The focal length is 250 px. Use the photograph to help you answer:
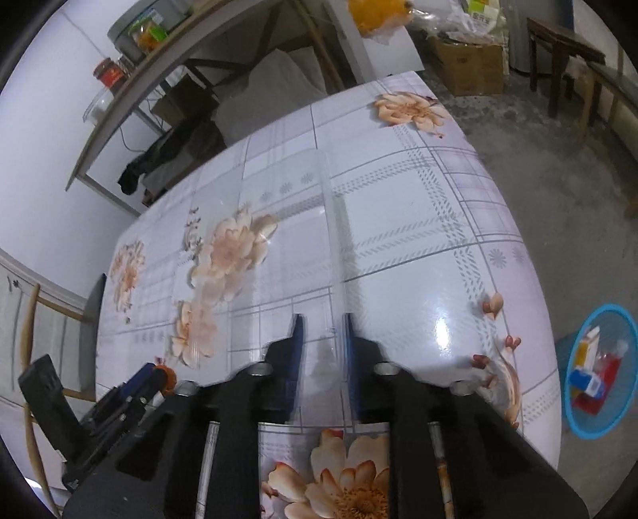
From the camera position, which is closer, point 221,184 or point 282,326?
point 282,326

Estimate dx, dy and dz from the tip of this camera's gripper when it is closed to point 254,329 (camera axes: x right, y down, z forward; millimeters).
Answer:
(-52, 11, 36)

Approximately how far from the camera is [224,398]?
0.212 ft

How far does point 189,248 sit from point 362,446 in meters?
0.25

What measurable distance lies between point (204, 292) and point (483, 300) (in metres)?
0.22

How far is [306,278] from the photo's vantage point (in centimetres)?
16.4

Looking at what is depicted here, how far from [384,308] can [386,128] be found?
6.34 inches

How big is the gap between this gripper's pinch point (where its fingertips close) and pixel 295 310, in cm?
3.5

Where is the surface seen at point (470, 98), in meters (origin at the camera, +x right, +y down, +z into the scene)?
(0.651, -0.736, 0.773)

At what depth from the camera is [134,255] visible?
34.3 centimetres

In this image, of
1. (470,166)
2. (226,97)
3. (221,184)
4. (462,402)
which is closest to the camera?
(462,402)

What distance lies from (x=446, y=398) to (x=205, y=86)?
1.94 meters

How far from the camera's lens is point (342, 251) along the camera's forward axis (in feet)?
0.53

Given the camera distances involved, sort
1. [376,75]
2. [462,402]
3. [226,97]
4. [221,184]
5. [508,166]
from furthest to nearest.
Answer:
[376,75]
[226,97]
[508,166]
[221,184]
[462,402]

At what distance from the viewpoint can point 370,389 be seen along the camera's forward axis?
76mm

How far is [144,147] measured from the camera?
3.221 feet

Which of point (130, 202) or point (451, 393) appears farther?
point (130, 202)

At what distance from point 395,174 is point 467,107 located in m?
1.00

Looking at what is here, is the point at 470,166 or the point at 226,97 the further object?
the point at 226,97

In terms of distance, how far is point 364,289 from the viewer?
0.470 feet

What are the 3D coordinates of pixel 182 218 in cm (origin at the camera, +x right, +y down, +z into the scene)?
(-18.9, -5.9, 28.3)

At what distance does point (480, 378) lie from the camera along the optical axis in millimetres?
95

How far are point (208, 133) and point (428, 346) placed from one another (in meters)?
1.08

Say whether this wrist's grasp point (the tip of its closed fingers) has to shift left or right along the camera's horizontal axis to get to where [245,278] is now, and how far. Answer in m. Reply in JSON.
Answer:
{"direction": "left", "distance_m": 0.064}

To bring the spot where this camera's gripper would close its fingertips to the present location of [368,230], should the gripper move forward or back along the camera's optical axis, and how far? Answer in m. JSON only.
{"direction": "forward", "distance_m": 0.030}

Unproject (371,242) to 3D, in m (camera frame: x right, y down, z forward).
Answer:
(0.029, -0.013, 0.154)

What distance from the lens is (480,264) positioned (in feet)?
0.39
